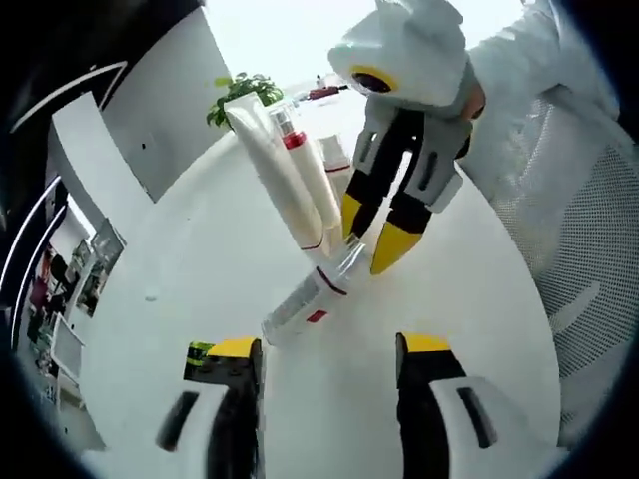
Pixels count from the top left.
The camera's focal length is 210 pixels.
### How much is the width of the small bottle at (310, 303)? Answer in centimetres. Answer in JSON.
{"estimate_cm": 3.3}

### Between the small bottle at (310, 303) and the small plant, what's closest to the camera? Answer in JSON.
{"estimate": "small bottle"}

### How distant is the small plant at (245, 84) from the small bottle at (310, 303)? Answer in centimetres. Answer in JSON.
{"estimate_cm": 101.8}

